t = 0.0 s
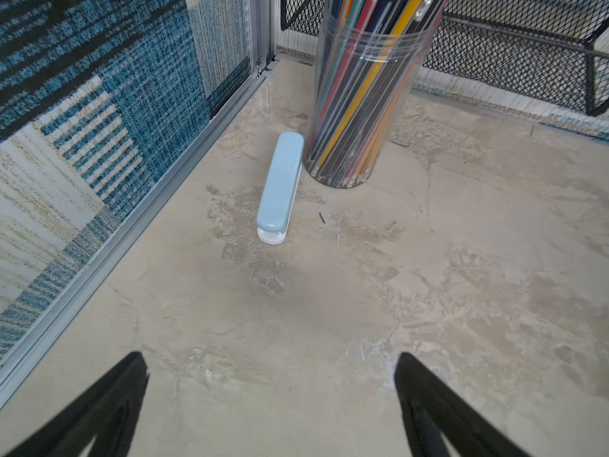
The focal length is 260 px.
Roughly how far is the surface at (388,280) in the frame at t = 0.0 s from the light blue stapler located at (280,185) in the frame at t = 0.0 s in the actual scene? 13.4 cm
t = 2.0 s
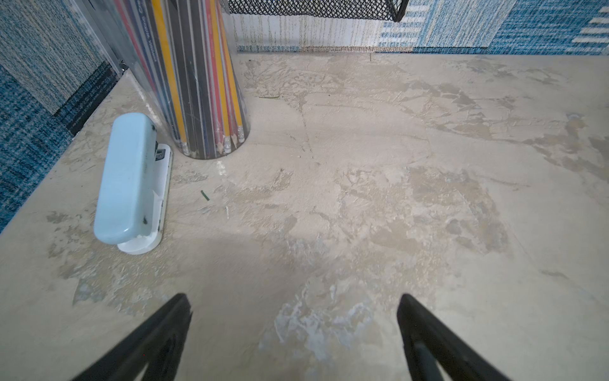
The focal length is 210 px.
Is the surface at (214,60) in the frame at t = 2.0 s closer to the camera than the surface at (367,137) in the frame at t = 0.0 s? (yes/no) yes
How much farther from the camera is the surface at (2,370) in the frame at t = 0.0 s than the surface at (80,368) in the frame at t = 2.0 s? 5.8 cm
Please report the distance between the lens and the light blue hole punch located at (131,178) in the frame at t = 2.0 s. 16.3 cm
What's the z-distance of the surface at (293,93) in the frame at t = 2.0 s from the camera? 28.5 cm
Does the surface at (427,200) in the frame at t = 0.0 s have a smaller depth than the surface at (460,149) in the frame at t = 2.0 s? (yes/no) no
